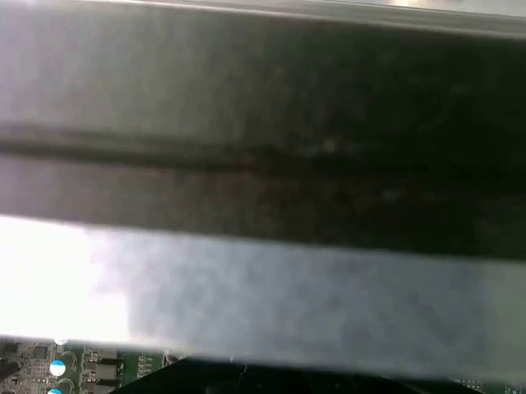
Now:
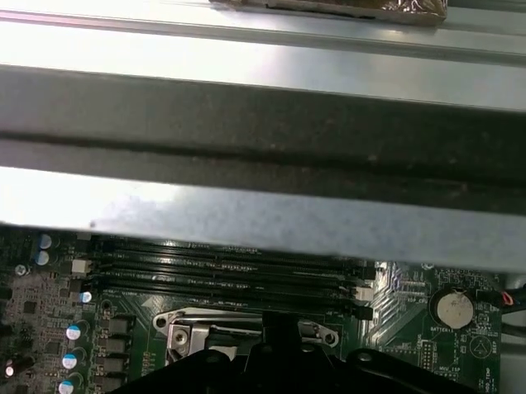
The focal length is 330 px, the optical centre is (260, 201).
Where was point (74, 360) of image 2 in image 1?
[62, 367]
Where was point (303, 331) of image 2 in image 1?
hidden
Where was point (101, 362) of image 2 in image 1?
[93, 367]
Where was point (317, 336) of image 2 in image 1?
hidden
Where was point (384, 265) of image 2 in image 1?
hidden
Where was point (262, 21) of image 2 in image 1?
out of view
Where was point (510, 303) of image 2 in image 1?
out of view
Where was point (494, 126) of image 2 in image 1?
on the gripper
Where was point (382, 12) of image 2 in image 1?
out of view
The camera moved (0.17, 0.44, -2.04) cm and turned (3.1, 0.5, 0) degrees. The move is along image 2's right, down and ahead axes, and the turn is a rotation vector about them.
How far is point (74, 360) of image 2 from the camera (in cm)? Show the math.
In image 1: (62, 367)
Lens distortion: small
Without the rotation = (62, 367) rotated by (-3.1, -0.5, 0) degrees = (52, 391)
Disparity in y = 391 − 360 = 31 px
Pixels from centre = 391 − 201 = 190 px
Depth = (focal length × move down − pixels from centre × move ahead) ÷ disparity = (330 × 0.44 − 190 × (-2.04)) ÷ 31 = (145.2 − (-387.6)) ÷ 31 = 532.8 ÷ 31 = 17.2 cm
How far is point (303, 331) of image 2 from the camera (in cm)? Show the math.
In image 1: hidden, so can't triangulate
Depth by eye ≈ 17.7 cm
